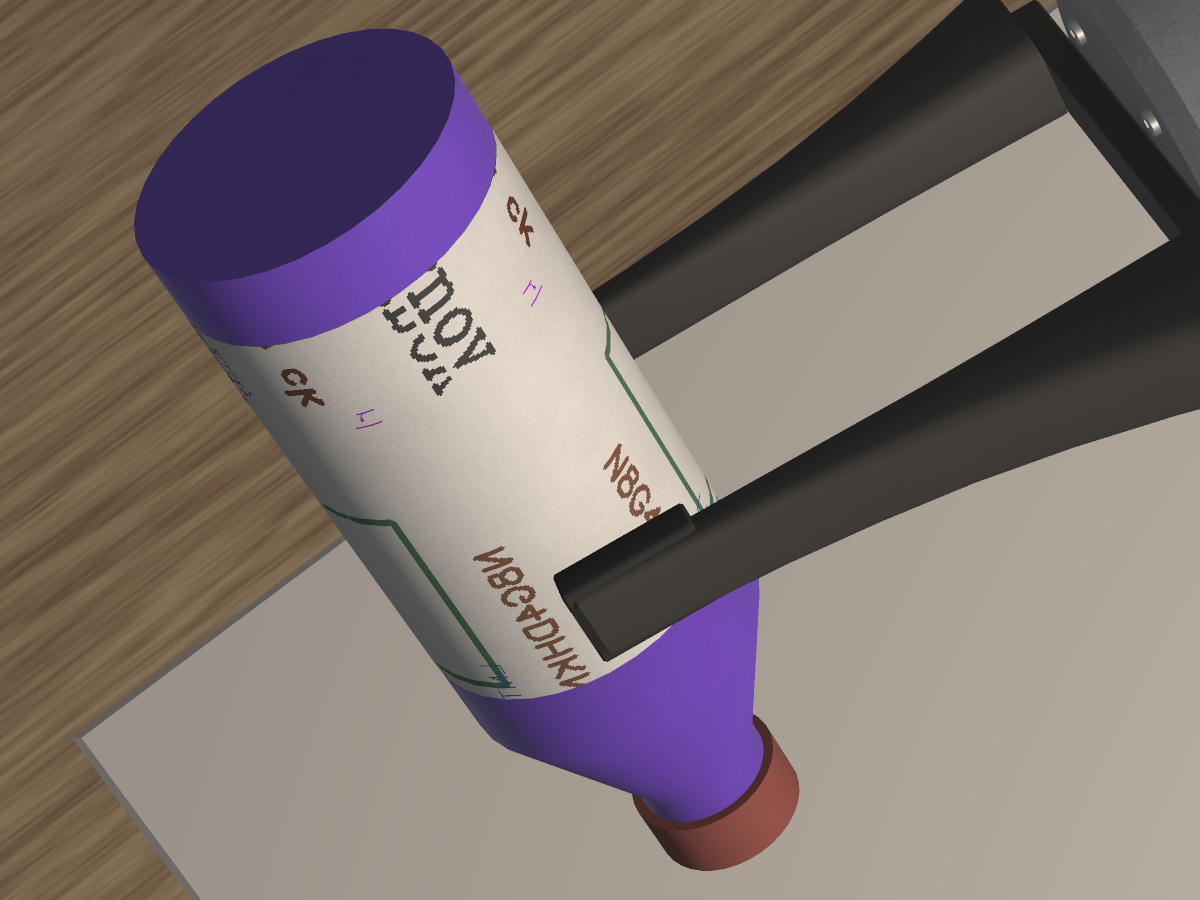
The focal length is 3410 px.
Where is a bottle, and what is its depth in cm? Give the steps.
Pixel: (462, 416)
Endpoints: (357, 555), (643, 376)
Span in pixels = sqrt((643 - 357)**2 + (555 - 376)**2) = 337 px
Actual span ~ 5.9 cm
Depth = focal length * actual span / span in pixels = 3410 * 5.9 / 337 = 59.7 cm
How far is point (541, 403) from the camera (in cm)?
57.0
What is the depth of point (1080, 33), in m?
0.607
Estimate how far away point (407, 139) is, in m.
0.548
